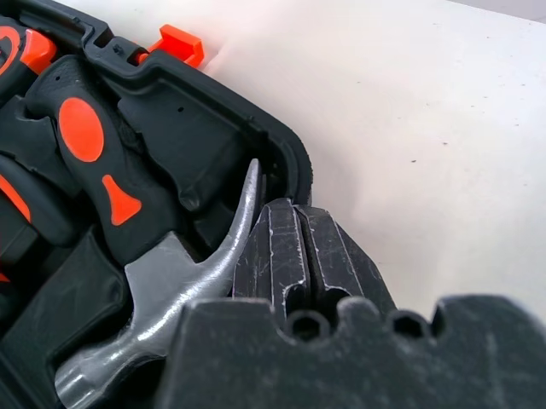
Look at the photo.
Of pixel (x=134, y=301) and pixel (x=106, y=36), the lower depth value goes to pixel (x=134, y=301).
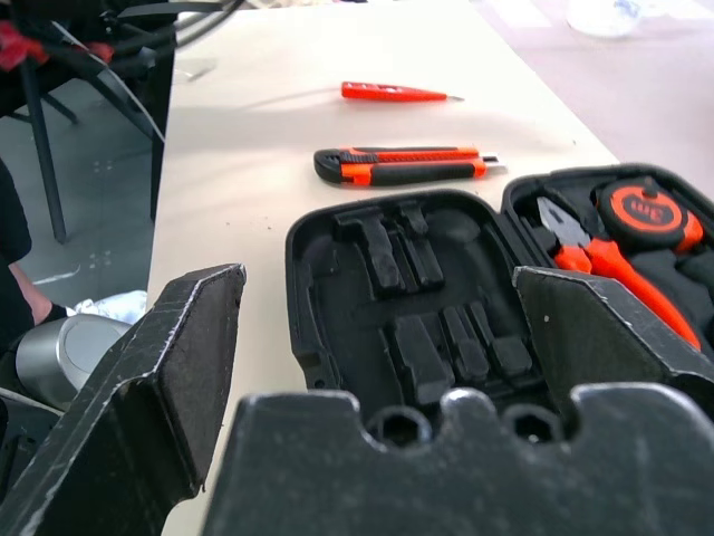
Of pixel (x=309, y=154) and pixel (x=212, y=329), the lower depth value goes to pixel (x=212, y=329).
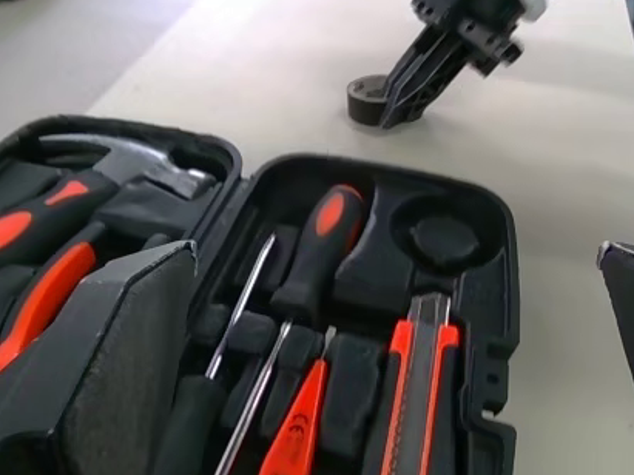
Of pixel (x=603, y=188) and pixel (x=435, y=321), the lower depth value goes to pixel (x=435, y=321).
